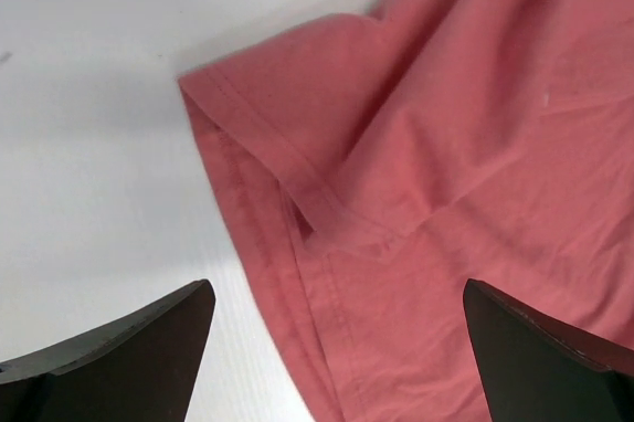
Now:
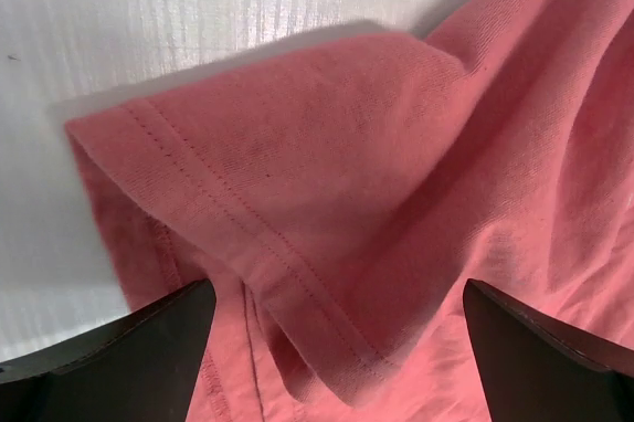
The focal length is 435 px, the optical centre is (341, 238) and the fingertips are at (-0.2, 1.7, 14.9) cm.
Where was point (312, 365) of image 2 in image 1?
[317, 229]
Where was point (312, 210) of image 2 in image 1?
[305, 122]
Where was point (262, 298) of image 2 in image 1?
[285, 187]
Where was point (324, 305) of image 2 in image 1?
[317, 184]
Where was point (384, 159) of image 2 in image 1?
[341, 85]
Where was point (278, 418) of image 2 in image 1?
[318, 301]
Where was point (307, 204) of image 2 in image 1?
[298, 117]
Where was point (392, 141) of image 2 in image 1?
[344, 73]
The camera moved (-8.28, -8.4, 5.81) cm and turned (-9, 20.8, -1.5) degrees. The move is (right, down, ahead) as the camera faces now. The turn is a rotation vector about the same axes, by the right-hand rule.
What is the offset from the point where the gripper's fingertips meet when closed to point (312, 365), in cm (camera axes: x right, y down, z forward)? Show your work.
Same point in image 1: (317, 229)
Lens distortion: small
Without the rotation = (317, 229) rotated by (9, -20.8, 1.5) degrees = (147, 152)
Shift in y = 152 - 365 = -213 px
Pixels from centre = 152 - 238 = -86 px
Depth = (focal length · move down - pixels from centre · move ahead) / shift = (435 · (-8.4) - (-86) · 5.81) / (-213) = (-3654 - (-499.66)) / (-213) = -3154.34 / (-213) = 14.8 cm
Right of the camera = (x - centre x) · depth / focal length = (312 - 341) · 14.8 / 435 = -1.0 cm
Down from the camera = (y - centre y) · depth / focal length = (365 - 238) · 14.8 / 435 = 4.3 cm
Offset = (right, down, depth) - fingertips = (-1.0, 4.3, 14.8) - (-0.2, 1.7, 14.9) = (-0.8, 2.6, -0.1) cm
Between the fingers? maybe
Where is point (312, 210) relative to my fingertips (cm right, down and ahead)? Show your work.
Same point in image 1: (305, 122)
Lens distortion: small
Without the rotation = (305, 122) rotated by (9, -20.8, 1.5) degrees = (130, 24)
Shift in y = 24 - 210 = -186 px
Pixels from centre = 24 - 238 = -214 px
Depth = (focal length · move down - pixels from centre · move ahead) / shift = (435 · (-8.4) - (-214) · 5.81) / (-186) = (-3654 - (-1243.34)) / (-186) = -2410.66 / (-186) = 13.0 cm
Right of the camera = (x - centre x) · depth / focal length = (312 - 341) · 13.0 / 435 = -0.9 cm
Down from the camera = (y - centre y) · depth / focal length = (210 - 238) · 13.0 / 435 = -0.8 cm
Offset = (right, down, depth) - fingertips = (-0.9, -0.8, 13.0) - (-0.2, 1.7, 14.9) = (-0.7, -2.5, -1.9) cm
Between the fingers? no
